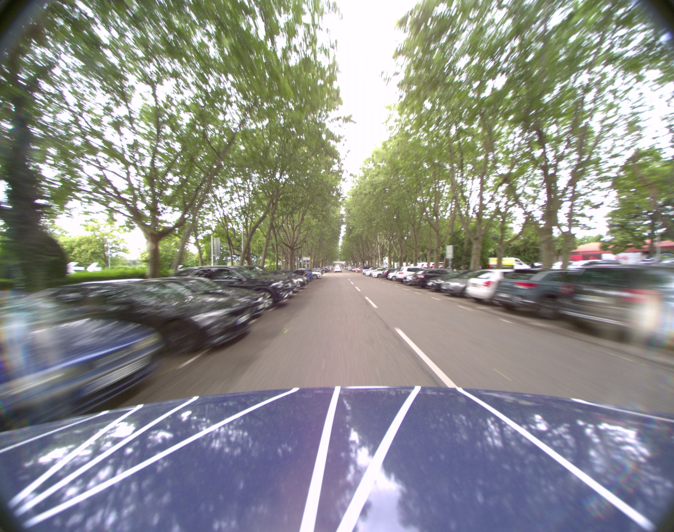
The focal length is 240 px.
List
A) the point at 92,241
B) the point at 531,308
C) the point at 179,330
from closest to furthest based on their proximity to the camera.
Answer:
1. the point at 179,330
2. the point at 531,308
3. the point at 92,241

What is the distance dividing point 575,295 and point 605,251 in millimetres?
49067

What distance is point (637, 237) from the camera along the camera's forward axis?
100ft

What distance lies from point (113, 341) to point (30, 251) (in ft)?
45.4

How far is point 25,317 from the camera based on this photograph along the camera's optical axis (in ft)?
10.3

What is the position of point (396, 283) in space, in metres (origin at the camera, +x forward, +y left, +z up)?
(22.98, -5.67, -1.48)

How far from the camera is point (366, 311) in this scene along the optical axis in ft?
28.5

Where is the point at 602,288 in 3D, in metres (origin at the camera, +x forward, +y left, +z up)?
(5.25, -5.87, -0.44)

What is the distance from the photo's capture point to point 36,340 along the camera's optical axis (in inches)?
111

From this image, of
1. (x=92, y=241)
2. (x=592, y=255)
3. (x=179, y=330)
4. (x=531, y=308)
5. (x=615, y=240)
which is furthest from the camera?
(x=92, y=241)

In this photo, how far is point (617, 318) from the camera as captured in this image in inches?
192

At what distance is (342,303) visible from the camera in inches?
424

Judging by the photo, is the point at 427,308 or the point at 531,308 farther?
the point at 427,308

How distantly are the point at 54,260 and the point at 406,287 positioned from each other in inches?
840

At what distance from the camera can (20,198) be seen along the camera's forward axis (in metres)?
10.7

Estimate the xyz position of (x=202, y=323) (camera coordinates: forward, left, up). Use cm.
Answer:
(436, 250, -100)

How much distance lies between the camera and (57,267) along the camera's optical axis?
531 inches

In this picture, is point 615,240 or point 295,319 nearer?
point 295,319

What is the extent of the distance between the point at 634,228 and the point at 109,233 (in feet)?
324

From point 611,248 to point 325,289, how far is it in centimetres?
4127

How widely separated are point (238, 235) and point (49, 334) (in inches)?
1736

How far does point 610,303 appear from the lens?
4.98m
